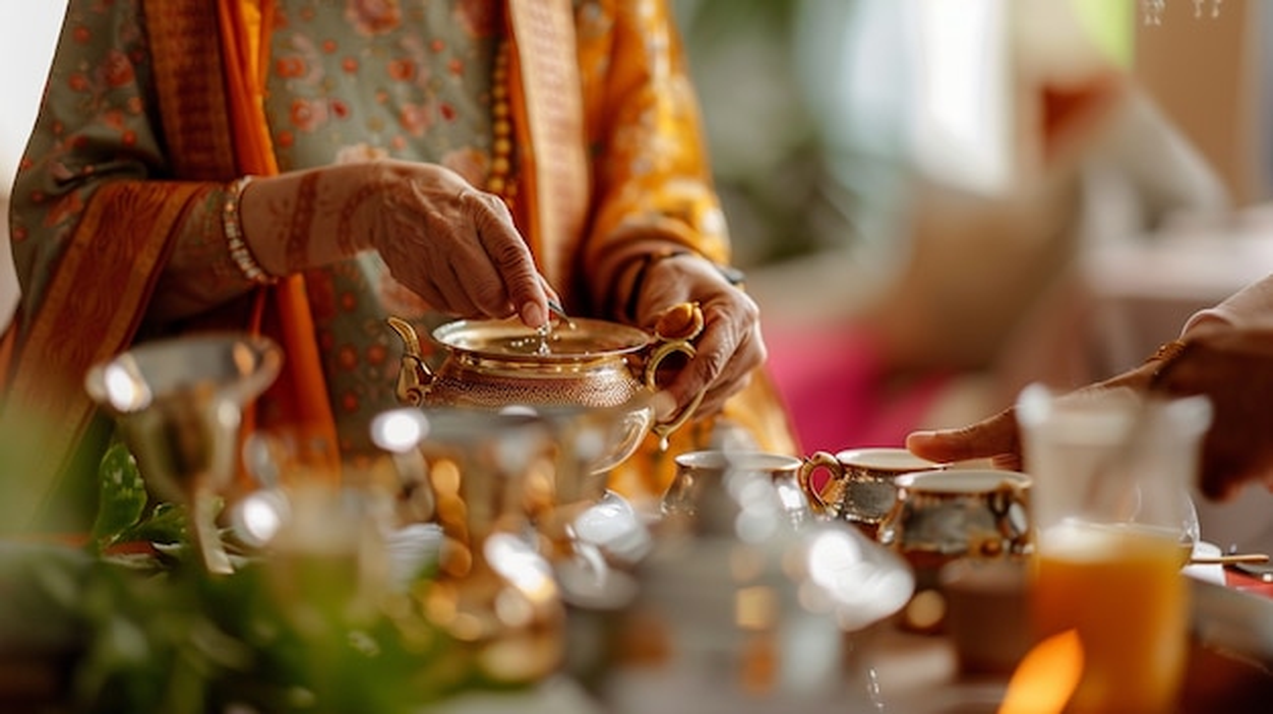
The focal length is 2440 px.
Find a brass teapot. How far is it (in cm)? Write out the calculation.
Pixel: (548, 365)
Edge pixels: (401, 369), (694, 352)
Apparent span = sqrt((694 - 401)^2 + (369 - 352)^2) = 293 px
True span ≈ 16.5 cm
Distance from the camera = focal length * true span / apparent span = 2440 * 16.5 / 293 = 137.4 cm
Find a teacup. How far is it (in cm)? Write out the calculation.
Pixel: (859, 483)
Edge pixels: (806, 493), (942, 466)
Apparent span = sqrt((942 - 806)^2 + (493 - 466)^2) = 139 px
True span ≈ 7.5 cm
Distance from the camera = focal length * true span / apparent span = 2440 * 7.5 / 139 = 131.7 cm
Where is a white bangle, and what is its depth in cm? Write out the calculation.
Pixel: (238, 234)
Edge pixels: (228, 184), (253, 281)
Apparent span = sqrt((253 - 228)^2 + (281 - 184)^2) = 100 px
True span ≈ 6.5 cm
Distance from the camera = focal length * true span / apparent span = 2440 * 6.5 / 100 = 158.6 cm
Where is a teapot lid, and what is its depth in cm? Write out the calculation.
Pixel: (541, 340)
Edge pixels: (434, 336), (649, 340)
Apparent span = sqrt((649 - 434)^2 + (340 - 336)^2) = 215 px
True span ≈ 12.9 cm
Distance from the camera = focal length * true span / apparent span = 2440 * 12.9 / 215 = 146.4 cm
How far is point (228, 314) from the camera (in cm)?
165.5
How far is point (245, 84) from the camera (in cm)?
163.4
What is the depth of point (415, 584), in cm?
108.6
